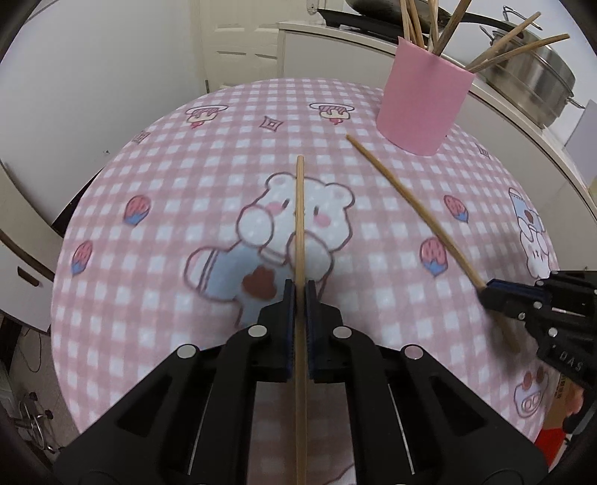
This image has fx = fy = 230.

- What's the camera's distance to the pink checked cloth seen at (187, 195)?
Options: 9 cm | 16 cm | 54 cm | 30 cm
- 16 cm
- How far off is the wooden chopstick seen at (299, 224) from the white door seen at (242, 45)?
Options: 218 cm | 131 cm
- 131 cm
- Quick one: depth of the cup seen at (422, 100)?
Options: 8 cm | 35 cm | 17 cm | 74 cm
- 17 cm
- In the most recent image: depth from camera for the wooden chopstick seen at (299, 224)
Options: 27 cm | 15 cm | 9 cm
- 15 cm
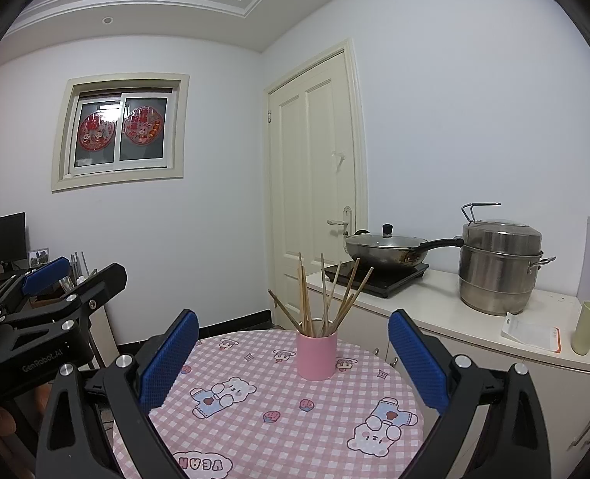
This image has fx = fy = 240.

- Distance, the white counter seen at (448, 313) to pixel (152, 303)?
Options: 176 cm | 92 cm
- 176 cm
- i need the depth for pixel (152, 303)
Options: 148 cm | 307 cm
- 148 cm
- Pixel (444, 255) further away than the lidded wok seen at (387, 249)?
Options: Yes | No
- Yes
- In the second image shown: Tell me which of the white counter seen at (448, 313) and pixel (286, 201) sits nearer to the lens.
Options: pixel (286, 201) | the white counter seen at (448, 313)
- the white counter seen at (448, 313)
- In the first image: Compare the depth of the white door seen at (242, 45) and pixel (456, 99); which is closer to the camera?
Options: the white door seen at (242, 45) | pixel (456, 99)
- pixel (456, 99)
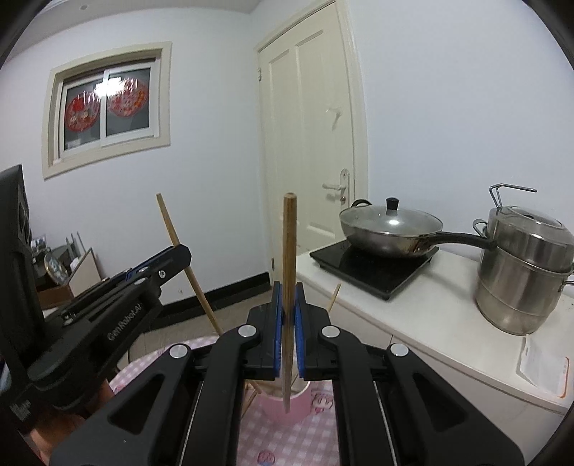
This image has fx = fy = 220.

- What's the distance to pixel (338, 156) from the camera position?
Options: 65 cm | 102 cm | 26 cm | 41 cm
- 102 cm
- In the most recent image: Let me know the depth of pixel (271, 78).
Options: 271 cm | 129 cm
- 129 cm
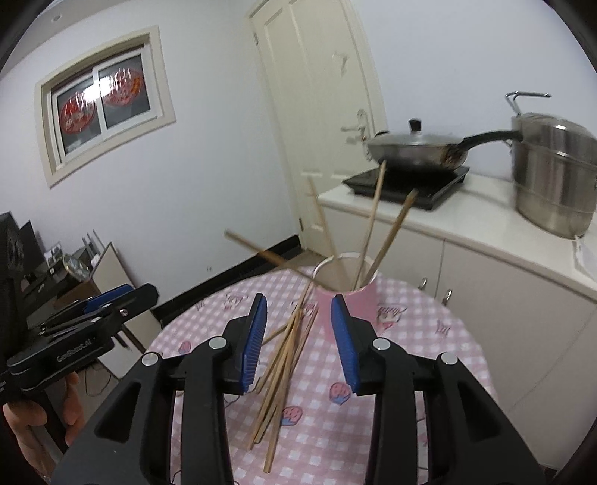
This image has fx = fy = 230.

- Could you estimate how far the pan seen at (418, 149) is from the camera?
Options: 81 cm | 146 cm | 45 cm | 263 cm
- 45 cm
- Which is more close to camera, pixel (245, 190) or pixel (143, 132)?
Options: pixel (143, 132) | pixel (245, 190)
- pixel (143, 132)
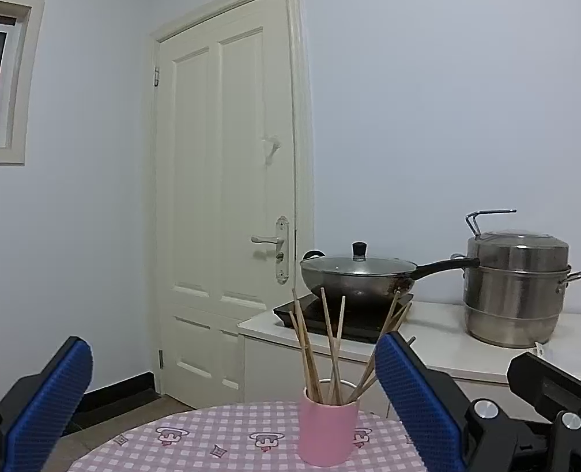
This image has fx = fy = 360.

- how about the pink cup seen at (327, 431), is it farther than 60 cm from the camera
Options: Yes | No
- No
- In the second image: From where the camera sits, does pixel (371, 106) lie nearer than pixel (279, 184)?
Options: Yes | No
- Yes
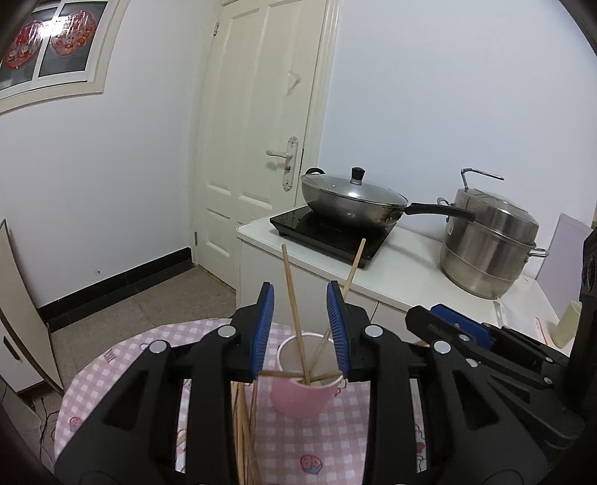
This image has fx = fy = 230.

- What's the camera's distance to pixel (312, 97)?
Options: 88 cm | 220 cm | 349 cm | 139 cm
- 88 cm
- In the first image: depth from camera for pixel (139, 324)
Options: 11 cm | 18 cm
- 11 cm
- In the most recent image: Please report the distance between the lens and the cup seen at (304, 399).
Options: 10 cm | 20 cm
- 20 cm
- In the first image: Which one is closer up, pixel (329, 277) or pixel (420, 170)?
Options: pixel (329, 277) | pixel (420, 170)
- pixel (329, 277)
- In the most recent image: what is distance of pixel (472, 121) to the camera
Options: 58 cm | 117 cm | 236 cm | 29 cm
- 58 cm
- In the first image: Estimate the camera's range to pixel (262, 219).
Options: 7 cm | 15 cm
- 15 cm
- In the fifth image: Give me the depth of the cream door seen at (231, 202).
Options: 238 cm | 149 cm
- 149 cm
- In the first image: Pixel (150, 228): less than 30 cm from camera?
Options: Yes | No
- Yes
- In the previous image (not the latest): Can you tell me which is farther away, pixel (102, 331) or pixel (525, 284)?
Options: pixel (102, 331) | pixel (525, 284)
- pixel (102, 331)
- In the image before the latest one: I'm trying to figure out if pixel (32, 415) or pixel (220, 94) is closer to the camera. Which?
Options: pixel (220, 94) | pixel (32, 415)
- pixel (32, 415)
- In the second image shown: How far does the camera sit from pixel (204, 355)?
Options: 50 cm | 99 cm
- 50 cm
